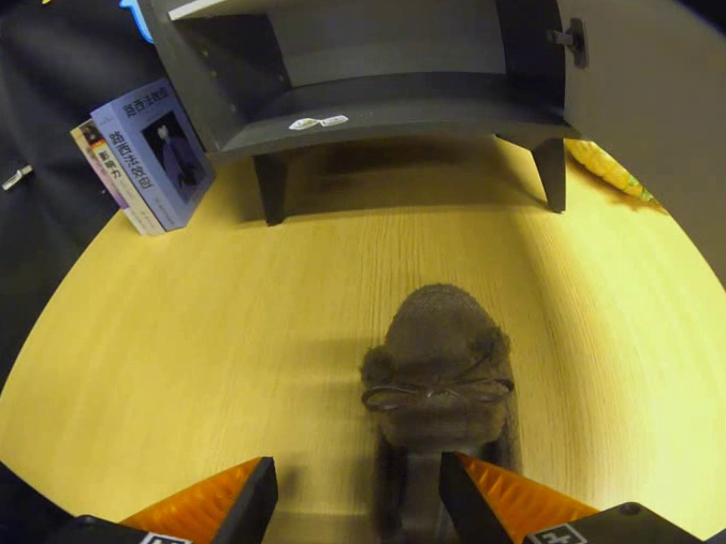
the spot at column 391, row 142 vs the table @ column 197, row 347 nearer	the table @ column 197, row 347
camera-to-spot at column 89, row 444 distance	24.2 cm
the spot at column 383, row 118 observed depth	29.5 cm
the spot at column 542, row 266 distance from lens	29.7 cm
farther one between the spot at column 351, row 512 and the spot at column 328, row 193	the spot at column 328, row 193
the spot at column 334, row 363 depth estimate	26.7 cm
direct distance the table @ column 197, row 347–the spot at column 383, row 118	30.4 cm
